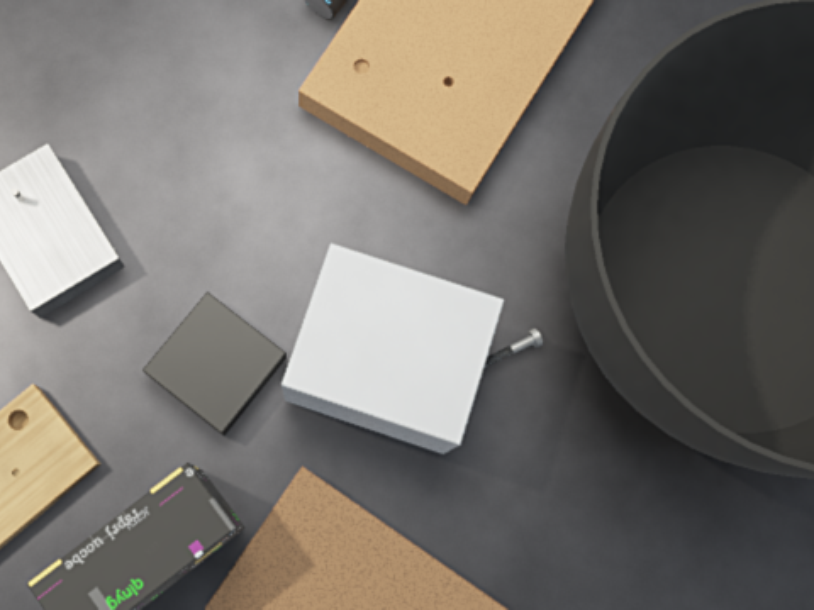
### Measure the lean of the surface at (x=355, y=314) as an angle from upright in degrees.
about 90°

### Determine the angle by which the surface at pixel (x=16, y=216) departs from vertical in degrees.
about 90°

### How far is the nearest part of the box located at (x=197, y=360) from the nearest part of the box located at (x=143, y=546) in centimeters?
about 2.4 centimeters

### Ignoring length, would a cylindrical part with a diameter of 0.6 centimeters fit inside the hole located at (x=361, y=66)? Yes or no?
yes

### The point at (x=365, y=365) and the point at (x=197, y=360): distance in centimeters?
about 11.3 centimeters

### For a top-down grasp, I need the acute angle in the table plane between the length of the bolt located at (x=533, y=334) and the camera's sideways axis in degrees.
about 27°

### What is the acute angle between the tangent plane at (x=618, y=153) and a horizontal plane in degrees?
about 69°

